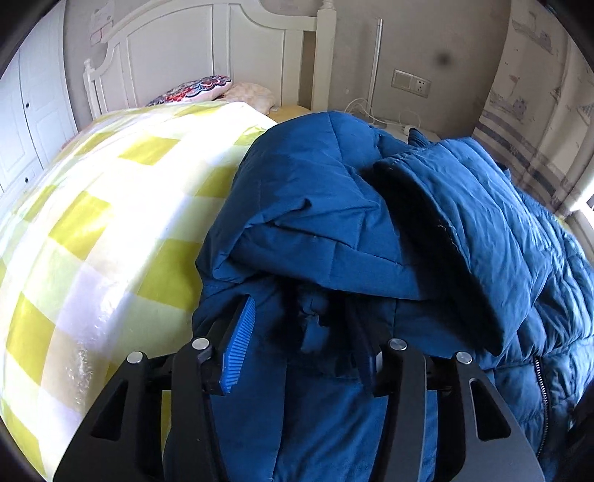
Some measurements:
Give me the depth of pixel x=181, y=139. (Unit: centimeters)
21.1 cm.
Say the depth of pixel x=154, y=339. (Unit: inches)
4.6 in.
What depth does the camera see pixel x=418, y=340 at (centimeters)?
9.1 cm.
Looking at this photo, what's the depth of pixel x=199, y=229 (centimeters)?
17.7 cm.
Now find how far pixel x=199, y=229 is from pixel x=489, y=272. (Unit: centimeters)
19.8 cm.
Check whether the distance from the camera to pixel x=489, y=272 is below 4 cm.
No.
